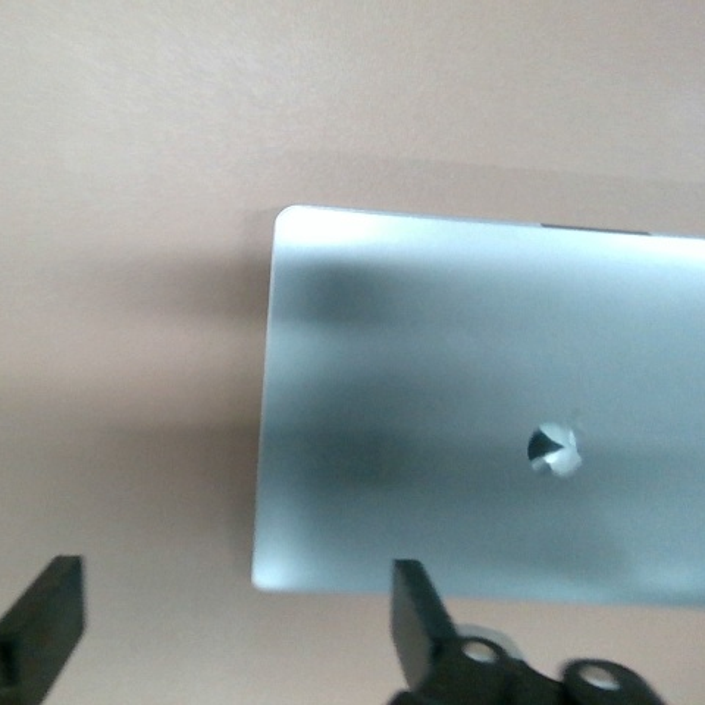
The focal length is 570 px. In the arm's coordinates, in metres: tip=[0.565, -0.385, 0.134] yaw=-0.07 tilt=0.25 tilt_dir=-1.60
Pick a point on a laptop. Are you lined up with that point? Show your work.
Laptop: pixel (503, 400)
Spot straight below the gripper: (251, 391)
Offset right in the picture ≈ 0.129 m
Offset up in the picture ≈ -0.005 m
Picture right, in the arm's axes = (cos(yaw), sin(yaw)) = (cos(-0.07), sin(-0.07)) = (0.998, -0.070)
Picture up, in the arm's axes = (-sin(yaw), cos(yaw)) = (0.070, 0.998)
Move = offset right · picture right + offset up · picture up = 0.129 · (0.998, -0.070) + (-0.005) · (0.070, 0.998) = (0.128, -0.014) m
New position = tip + move = (0.565, -0.385) + (0.128, -0.014) = (0.693, -0.399) m
Length of the move = √(0.128² + (-0.014)²) = 0.129 m
Lined up (within 0.02 m)? 0.129 ≥ 0.02, so no
